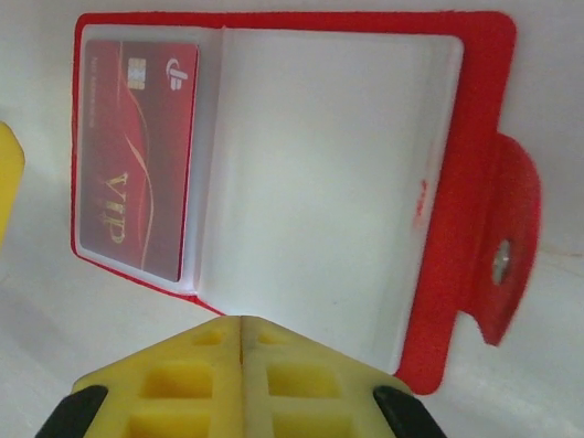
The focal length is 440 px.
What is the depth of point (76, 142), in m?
0.189
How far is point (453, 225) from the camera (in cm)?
11.8
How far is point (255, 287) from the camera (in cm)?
15.0
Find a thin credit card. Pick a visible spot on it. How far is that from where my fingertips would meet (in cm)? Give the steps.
Where the fingertips would meet: at (240, 338), depth ≈ 9.4 cm
Thin credit card: at (137, 108), depth ≈ 15.9 cm
Ahead = object depth - fingertip depth = 15.9 - 9.4 = 6.5 cm
Right of the fingertips ≈ -3.7 cm
Down from the fingertips ≈ -6.1 cm
Total distance = sqrt(ahead^2 + right^2 + down^2) = sqrt(6.5^2 + (-3.7)^2 + (-6.1)^2) = 9.7 cm
